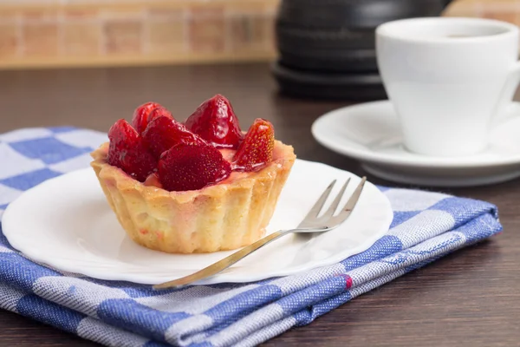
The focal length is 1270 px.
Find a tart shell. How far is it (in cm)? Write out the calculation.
Location: (197, 208)
Edge pixels: (112, 208), (276, 201)
Size in the image = sqrt((276 - 112)**2 + (208 - 201)**2) = 164 px
Real size ~ 7.2 cm
Depth = focal length * real size / size in the image = 1270 * 7.2 / 164 = 55.8 cm
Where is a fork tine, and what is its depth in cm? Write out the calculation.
Location: (349, 203)
Edge pixels: (336, 223), (366, 177)
Size in the image = sqrt((366 - 336)**2 + (223 - 177)**2) = 55 px
Real size ~ 2.5 cm
Depth = focal length * real size / size in the image = 1270 * 2.5 / 55 = 57.7 cm
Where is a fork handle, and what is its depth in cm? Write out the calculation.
Location: (223, 262)
Edge pixels: (153, 288), (297, 229)
Size in the image = sqrt((297 - 153)**2 + (288 - 229)**2) = 156 px
Real size ~ 6.2 cm
Depth = focal length * real size / size in the image = 1270 * 6.2 / 156 = 50.5 cm
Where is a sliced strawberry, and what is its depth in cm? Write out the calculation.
Location: (191, 167)
Edge pixels: (159, 171), (229, 163)
Size in the image = sqrt((229 - 159)**2 + (171 - 163)**2) = 70 px
Real size ~ 3.0 cm
Depth = focal length * real size / size in the image = 1270 * 3.0 / 70 = 54.4 cm
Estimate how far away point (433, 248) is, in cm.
55.0
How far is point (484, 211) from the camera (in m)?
0.589
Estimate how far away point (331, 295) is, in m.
0.510
